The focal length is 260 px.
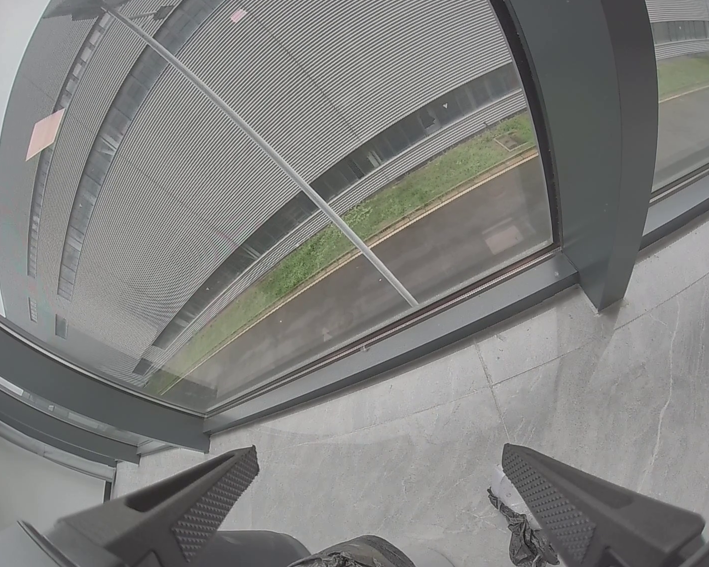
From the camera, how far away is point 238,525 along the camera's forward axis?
24.21 inches

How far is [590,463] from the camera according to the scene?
261 millimetres

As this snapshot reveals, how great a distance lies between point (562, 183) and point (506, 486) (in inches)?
18.77

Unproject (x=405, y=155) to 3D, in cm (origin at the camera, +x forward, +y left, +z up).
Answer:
(36.2, -7.2, 18.9)

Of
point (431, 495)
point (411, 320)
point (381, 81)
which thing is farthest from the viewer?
point (411, 320)

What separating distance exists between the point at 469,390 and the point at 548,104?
498 mm

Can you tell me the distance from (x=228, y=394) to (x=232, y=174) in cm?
80.0

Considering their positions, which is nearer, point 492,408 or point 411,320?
point 492,408

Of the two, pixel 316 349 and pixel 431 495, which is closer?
pixel 431 495

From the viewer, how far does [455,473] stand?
0.390m

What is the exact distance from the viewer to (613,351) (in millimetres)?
327

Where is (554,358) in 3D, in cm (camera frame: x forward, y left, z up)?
(39.7, -37.9, -13.1)

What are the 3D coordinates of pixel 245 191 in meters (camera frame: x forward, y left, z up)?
(0.378, 0.165, 0.141)

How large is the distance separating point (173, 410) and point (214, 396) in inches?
8.47

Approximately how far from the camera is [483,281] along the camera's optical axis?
52.6 cm

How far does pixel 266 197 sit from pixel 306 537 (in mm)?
778

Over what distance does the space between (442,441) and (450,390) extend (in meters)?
0.108

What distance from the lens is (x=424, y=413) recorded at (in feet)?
1.636

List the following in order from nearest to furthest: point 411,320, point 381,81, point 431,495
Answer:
point 381,81
point 431,495
point 411,320

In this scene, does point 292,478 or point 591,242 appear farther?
point 292,478

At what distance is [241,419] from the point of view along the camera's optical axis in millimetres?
829

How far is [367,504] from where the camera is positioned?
449mm

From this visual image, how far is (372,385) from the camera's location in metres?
0.624
